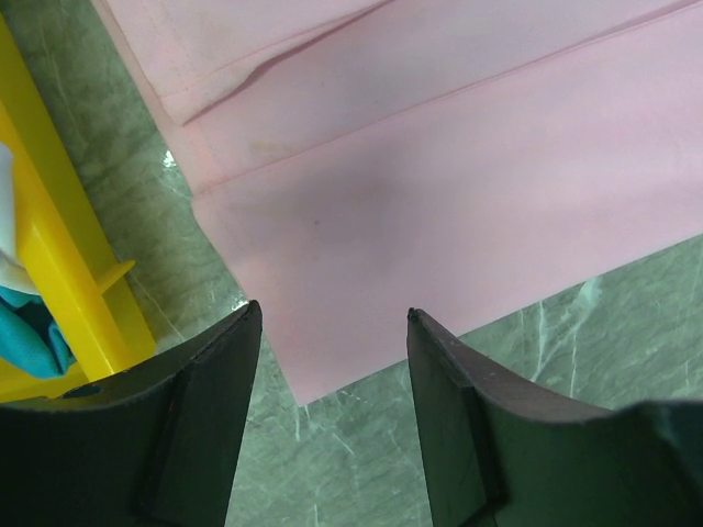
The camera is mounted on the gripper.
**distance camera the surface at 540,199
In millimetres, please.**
209

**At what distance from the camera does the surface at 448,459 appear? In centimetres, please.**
8.8

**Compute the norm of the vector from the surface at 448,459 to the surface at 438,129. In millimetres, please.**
147

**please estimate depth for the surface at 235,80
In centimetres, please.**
17.6

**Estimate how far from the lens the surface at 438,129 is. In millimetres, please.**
192

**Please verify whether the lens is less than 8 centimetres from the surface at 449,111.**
No.

